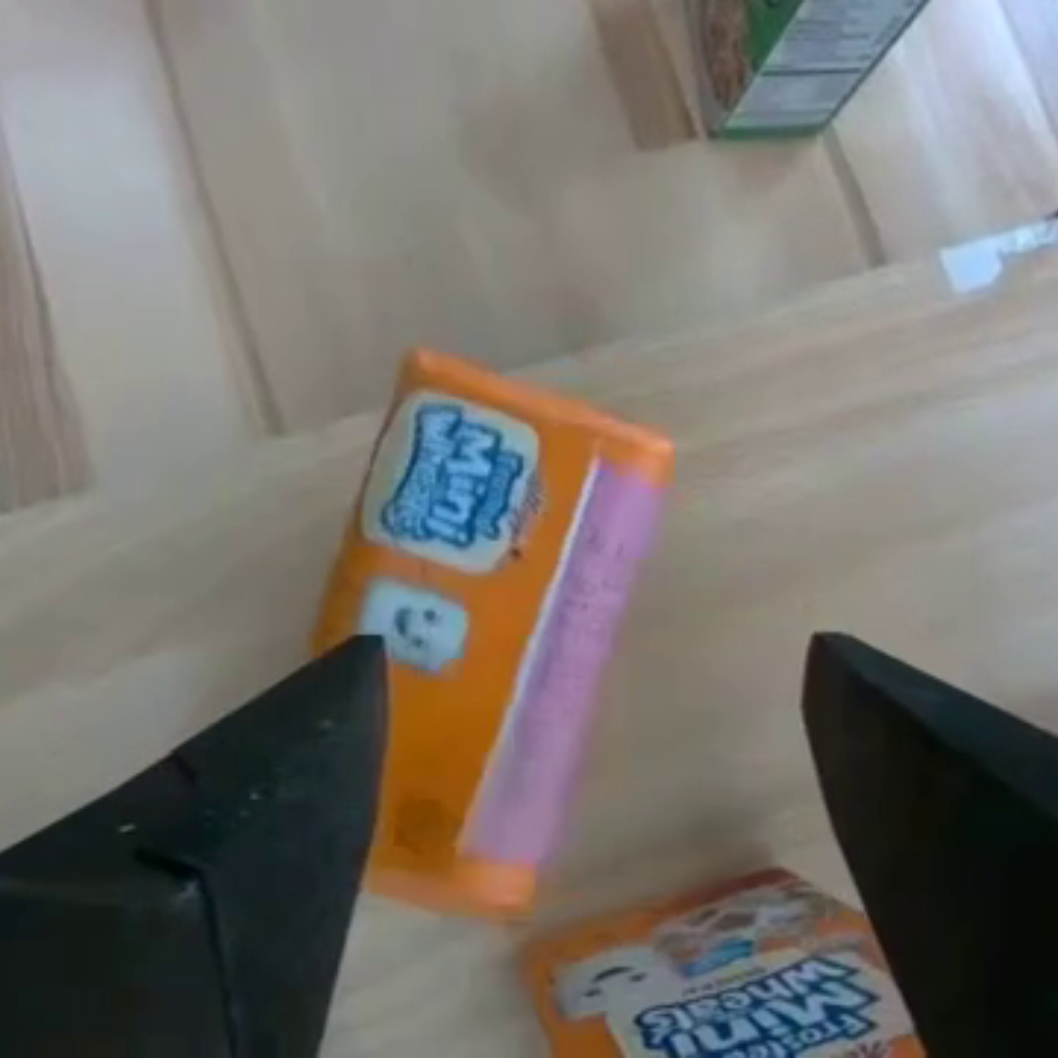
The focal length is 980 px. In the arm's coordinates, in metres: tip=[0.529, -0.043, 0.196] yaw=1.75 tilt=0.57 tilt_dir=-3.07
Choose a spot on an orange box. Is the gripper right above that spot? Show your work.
Orange box: pixel (489, 621)
Where the gripper would land: (594, 698)
Error right in the picture ≈ -0.014 m
Error up in the picture ≈ 0.010 m
Picture right, in the arm's axes = (cos(yaw), sin(yaw)) = (cos(1.75), sin(1.75)) = (-0.178, 0.984)
Picture up, in the arm's axes = (-sin(yaw), cos(yaw)) = (-0.984, -0.178)
Move = error right × picture right + error up × picture up = -0.014 × (-0.178, 0.984) + 0.010 × (-0.984, -0.178) = (-0.007, -0.016) m
Target = tip + move = (0.529, -0.043) + (-0.007, -0.016) = (0.522, -0.059) m
Distance to move = √((-0.007)² + (-0.016)²) = 0.017 m
Lined up (within 0.02 m)? 0.017 < 0.02, so yes
